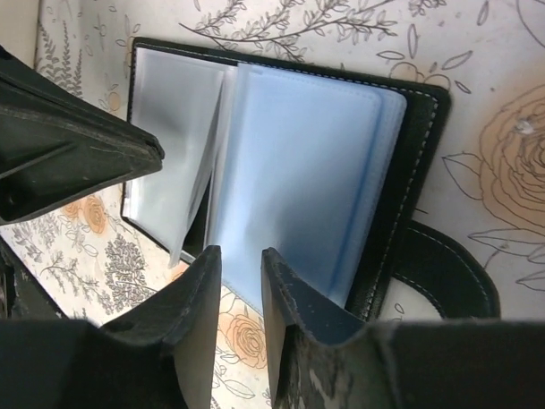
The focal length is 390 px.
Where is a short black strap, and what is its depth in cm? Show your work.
Position in the image: (438, 268)
Edges: (430, 300), (468, 252)
Apparent size = √((468 − 430)² + (300 − 252)²) = 61 px
Real size ≈ 2.0 cm
Distance = focal length × real size ÷ apparent size = 390 × 2.0 ÷ 61 = 12.8 cm
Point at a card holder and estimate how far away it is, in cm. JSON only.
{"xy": [427, 98], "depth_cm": 11.4}
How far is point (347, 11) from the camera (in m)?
0.130
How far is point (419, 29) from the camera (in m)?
0.116
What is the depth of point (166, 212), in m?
0.199
